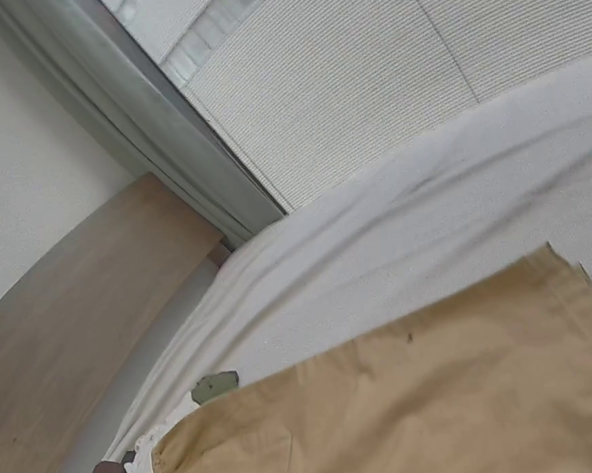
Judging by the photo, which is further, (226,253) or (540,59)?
(226,253)

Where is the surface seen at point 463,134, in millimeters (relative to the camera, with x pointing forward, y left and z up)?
(695, -329, 228)

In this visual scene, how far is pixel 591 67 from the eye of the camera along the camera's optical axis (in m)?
0.571

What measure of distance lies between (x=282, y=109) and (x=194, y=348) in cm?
82.5

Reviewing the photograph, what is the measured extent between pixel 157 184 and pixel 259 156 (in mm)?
407

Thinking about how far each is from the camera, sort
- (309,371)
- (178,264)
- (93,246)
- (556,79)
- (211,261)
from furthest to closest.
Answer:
1. (211,261)
2. (178,264)
3. (93,246)
4. (556,79)
5. (309,371)

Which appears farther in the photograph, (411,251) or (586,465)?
(411,251)

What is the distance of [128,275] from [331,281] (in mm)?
879

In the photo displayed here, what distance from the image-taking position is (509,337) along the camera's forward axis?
0.671ft

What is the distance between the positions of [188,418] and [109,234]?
1.010 m

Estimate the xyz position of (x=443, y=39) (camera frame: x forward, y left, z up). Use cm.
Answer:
(94.9, -37.6, 59.2)

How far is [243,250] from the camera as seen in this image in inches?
53.43

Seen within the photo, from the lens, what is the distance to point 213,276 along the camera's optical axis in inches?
56.65

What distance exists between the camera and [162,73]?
1356 millimetres

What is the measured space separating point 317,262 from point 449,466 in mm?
484

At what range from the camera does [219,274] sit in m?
1.372

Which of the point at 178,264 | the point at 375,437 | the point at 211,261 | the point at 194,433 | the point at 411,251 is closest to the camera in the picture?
the point at 375,437

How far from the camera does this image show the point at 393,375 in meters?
0.240

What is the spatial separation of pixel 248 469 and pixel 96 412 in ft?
2.791

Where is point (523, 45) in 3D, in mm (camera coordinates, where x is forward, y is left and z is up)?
(854, -581, 590)

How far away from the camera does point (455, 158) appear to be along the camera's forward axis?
591mm

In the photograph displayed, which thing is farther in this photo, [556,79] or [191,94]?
[191,94]

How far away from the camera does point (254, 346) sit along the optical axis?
55.7 centimetres
